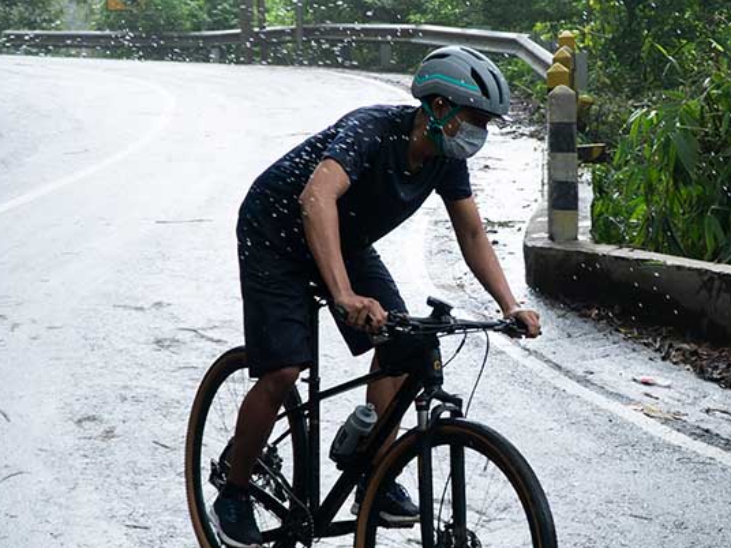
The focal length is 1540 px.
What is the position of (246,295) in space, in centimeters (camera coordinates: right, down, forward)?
(-38, 7, 494)

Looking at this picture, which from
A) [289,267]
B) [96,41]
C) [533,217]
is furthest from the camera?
[96,41]

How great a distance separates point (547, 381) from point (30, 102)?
1552 centimetres

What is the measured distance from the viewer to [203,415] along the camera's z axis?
5610 mm

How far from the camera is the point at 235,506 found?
5.19 m

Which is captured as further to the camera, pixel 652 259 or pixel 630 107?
pixel 630 107

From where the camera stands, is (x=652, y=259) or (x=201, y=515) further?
(x=652, y=259)

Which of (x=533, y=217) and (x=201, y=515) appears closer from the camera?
(x=201, y=515)

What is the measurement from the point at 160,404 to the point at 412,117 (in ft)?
10.2

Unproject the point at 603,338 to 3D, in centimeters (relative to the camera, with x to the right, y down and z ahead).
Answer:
(137, 37, 885)

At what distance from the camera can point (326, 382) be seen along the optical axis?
784 centimetres

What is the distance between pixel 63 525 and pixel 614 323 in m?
4.32

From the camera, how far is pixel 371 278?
16.5 feet

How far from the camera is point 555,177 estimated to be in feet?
32.7

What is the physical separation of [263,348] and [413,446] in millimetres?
664

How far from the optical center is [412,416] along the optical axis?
24.2ft

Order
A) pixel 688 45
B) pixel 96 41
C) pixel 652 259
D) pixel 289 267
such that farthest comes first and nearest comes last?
pixel 96 41
pixel 688 45
pixel 652 259
pixel 289 267

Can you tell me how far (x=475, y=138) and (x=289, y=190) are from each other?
2.28 ft

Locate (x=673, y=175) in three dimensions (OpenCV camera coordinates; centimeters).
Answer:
(195, -63, 981)

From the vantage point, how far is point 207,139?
1801 centimetres

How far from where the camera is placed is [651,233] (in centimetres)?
997

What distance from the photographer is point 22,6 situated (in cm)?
5098

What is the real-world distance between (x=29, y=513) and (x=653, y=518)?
239 cm
